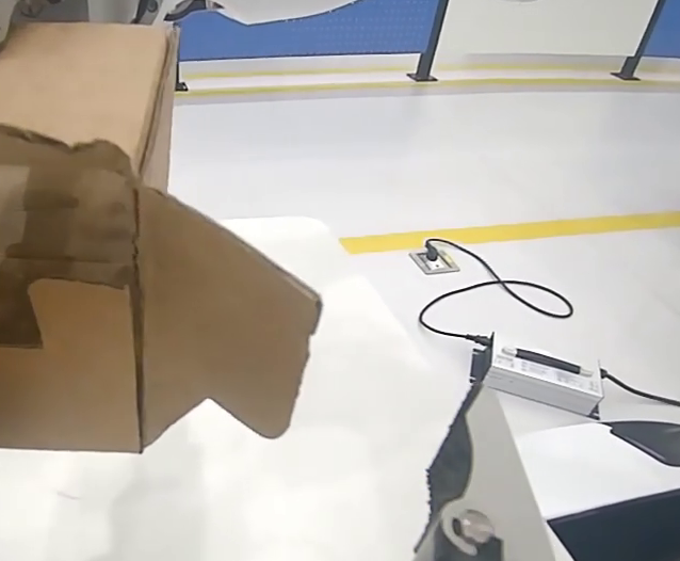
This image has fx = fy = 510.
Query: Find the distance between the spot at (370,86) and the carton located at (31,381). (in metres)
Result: About 3.442 metres
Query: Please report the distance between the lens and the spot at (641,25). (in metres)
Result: About 3.709 metres
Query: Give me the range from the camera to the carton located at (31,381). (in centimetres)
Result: About 9.7 centimetres
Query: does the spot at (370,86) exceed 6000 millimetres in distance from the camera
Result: No
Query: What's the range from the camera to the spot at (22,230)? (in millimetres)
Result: About 167 millimetres
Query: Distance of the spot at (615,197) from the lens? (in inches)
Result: About 94.3 inches
